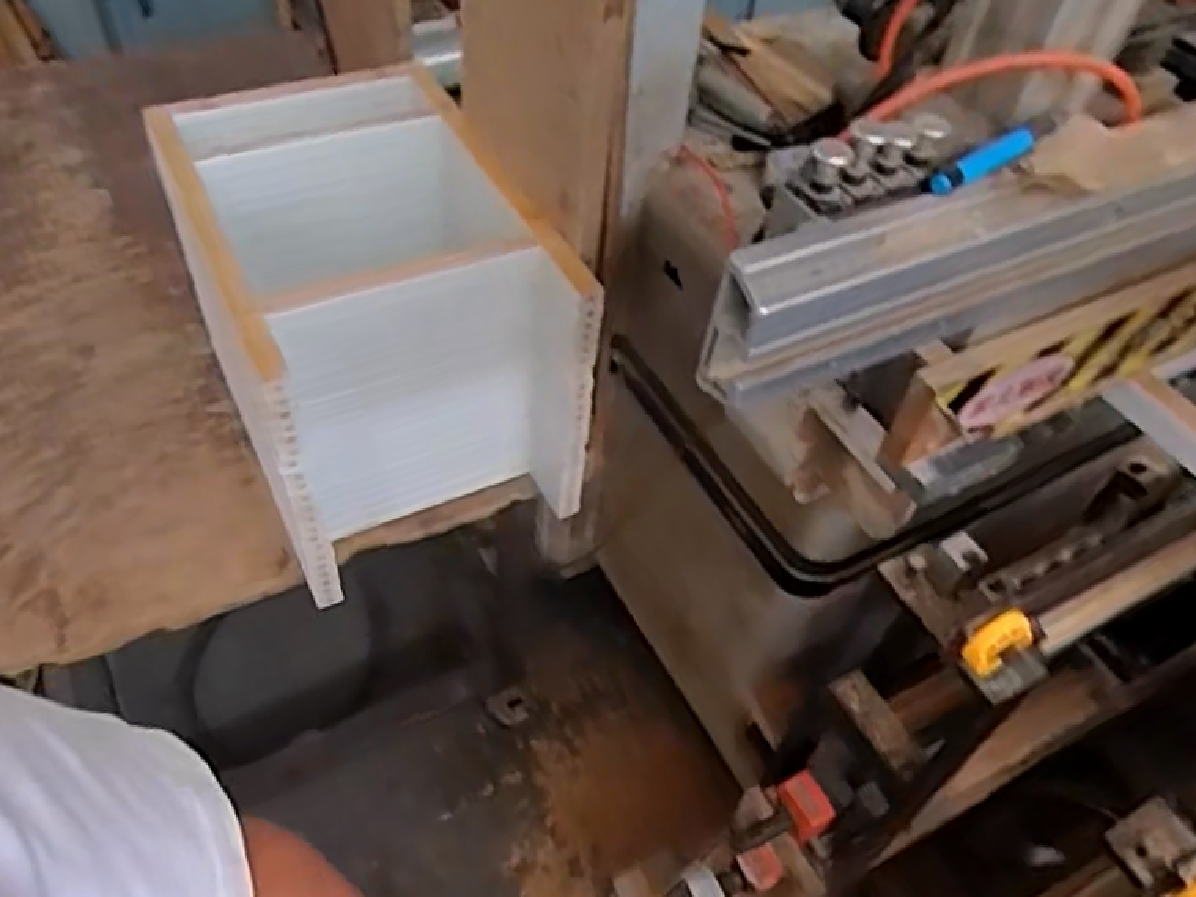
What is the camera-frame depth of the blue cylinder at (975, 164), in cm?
46.9
